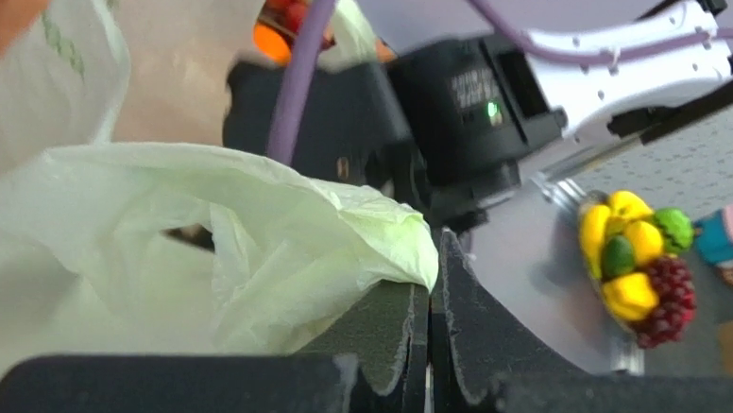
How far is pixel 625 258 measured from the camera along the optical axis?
950mm

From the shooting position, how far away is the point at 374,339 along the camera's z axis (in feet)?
0.28

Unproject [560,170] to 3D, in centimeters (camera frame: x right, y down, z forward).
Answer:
(33.6, -6.2, 102.9)

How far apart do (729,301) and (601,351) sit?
3.06 metres

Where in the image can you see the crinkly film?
(176, 232)

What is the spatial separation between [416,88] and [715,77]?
0.22 m

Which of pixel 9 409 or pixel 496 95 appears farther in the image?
pixel 496 95

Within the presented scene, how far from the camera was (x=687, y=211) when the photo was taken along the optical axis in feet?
8.59

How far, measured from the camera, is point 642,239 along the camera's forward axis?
0.97 meters

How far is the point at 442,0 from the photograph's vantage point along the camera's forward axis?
857mm

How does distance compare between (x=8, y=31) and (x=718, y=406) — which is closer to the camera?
(x=718, y=406)

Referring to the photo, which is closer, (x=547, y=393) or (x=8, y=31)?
(x=547, y=393)

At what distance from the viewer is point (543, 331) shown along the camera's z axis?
876 millimetres

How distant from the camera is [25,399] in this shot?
36mm

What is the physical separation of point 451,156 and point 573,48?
0.367ft

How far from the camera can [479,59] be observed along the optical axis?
0.29 m

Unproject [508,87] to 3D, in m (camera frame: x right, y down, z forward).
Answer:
(0.071, -0.059, 0.297)

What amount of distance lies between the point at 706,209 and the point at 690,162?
295 millimetres
